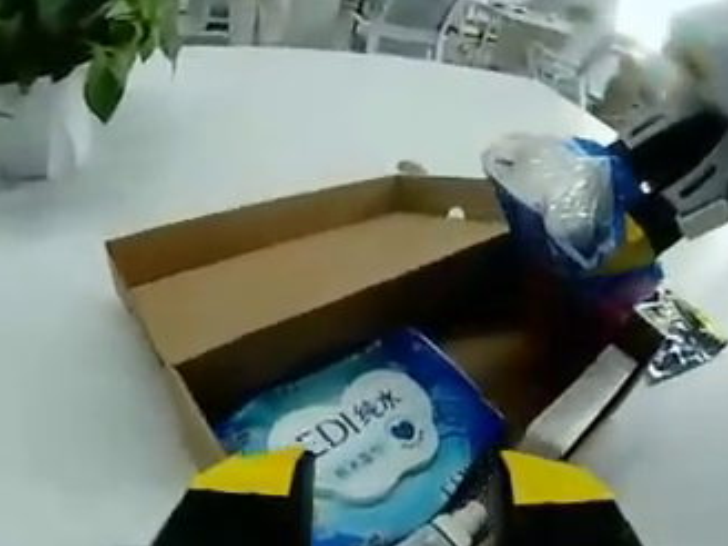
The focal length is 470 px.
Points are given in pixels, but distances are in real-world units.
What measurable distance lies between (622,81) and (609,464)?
4.111m

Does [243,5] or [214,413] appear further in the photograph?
[243,5]

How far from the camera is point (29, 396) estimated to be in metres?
0.260

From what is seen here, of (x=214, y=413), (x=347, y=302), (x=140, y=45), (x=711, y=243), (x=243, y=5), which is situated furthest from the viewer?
(x=243, y=5)

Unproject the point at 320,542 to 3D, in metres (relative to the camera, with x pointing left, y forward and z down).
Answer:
(0.023, 0.200, 0.131)

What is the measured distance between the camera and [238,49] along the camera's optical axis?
0.914m

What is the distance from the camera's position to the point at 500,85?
3.512 ft

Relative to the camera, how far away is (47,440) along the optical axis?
0.790 feet

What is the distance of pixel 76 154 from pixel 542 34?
3.680 m

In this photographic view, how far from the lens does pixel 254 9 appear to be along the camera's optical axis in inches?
90.41

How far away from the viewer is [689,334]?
429 mm

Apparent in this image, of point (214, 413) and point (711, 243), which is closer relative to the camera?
point (214, 413)

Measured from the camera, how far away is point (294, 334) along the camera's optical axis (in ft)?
0.852

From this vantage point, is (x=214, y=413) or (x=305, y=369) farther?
(x=305, y=369)

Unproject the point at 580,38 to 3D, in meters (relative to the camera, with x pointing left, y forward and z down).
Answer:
(-1.488, 2.698, -1.620)

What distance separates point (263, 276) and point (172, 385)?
123 millimetres

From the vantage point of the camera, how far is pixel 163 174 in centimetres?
49.6

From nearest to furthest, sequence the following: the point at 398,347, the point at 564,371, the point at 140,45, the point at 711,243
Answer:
1. the point at 398,347
2. the point at 564,371
3. the point at 140,45
4. the point at 711,243

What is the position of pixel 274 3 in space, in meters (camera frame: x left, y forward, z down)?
(0.542, 2.297, -1.509)

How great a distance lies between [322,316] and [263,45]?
104.49 inches

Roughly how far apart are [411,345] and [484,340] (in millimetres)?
85

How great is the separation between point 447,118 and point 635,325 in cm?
57.6

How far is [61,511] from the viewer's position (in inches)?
8.26
